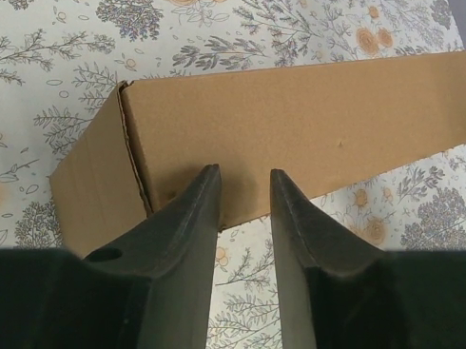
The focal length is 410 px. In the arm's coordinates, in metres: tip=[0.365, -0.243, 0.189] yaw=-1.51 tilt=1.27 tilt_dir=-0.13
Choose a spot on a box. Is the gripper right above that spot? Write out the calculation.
Box: pixel (339, 121)
Going straight down, the gripper lands at: (234, 180)
Offset right in the image: about 0.054 m
Offset up in the image: about 0.034 m
Image right, in the arm's axes = (cos(yaw), sin(yaw)) = (cos(-1.51), sin(-1.51)) = (0.061, -0.998)
Image up, in the arm's axes = (-sin(yaw), cos(yaw)) = (0.998, 0.061)
Move = offset right * image right + offset up * image up = 0.054 * (0.061, -0.998) + 0.034 * (0.998, 0.061) = (0.037, -0.052) m
New position = tip + move = (0.365, -0.243) + (0.037, -0.052) = (0.402, -0.295) m
Distance to move = sqrt(0.037^2 + (-0.052)^2) = 0.064 m
Lined up (within 0.02 m)? 0.064 >= 0.02, so no
